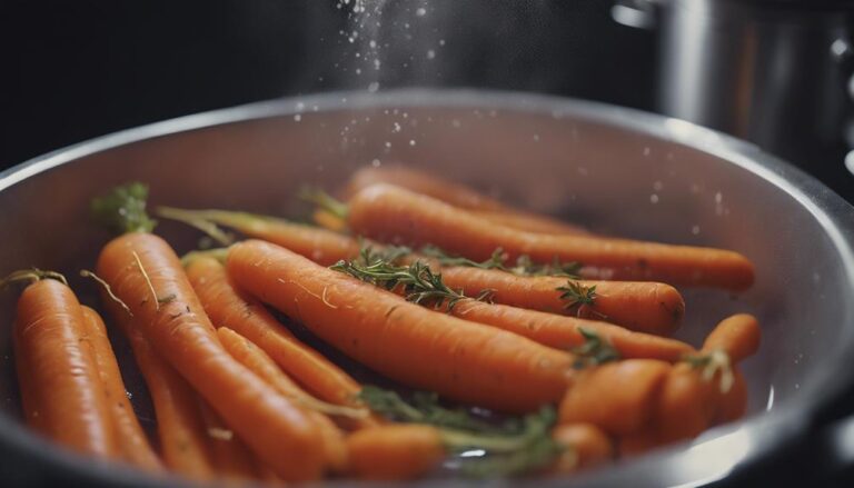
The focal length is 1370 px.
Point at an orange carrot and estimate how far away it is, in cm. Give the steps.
Location: (542, 248)
Edges: (351, 211), (752, 278)
Size in the image = √((752 − 351)² + (278 − 211)²) = 407 px
Real size ≈ 16.7 cm
Depth = focal length × real size / size in the image = 1370 × 16.7 / 407 = 56.2 cm
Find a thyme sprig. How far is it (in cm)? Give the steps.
Location: (475, 432)
Edges: (359, 397), (559, 452)
Size in the image = √((559 − 359)² + (452 − 397)²) = 207 px
Real size ≈ 6.5 cm
Depth = focal length × real size / size in the image = 1370 × 6.5 / 207 = 43.0 cm
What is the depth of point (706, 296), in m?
0.54
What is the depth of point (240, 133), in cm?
61.6
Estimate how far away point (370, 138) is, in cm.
61.7
